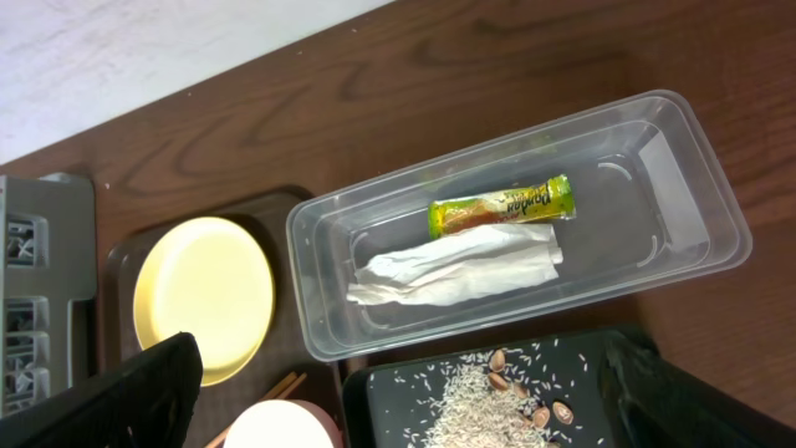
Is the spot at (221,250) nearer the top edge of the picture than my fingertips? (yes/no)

yes

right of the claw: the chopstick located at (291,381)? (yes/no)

no

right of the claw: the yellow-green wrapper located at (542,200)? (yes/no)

yes

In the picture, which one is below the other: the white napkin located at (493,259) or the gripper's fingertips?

the gripper's fingertips

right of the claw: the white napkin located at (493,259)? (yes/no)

yes

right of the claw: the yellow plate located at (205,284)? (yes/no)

no

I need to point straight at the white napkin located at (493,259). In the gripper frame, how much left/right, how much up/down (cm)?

right 8.6 cm, then down 10.8 cm

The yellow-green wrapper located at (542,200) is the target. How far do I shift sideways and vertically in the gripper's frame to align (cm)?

right 13.2 cm, then down 6.2 cm

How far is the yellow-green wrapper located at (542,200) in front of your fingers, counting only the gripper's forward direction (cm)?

~26.8 cm

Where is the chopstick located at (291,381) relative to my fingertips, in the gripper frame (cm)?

left 11.0 cm, then down 25.6 cm, then forward 24.2 cm

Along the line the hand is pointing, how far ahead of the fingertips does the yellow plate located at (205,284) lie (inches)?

~12.8 in

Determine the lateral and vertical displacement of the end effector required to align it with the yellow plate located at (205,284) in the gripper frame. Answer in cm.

left 22.4 cm, then down 19.1 cm

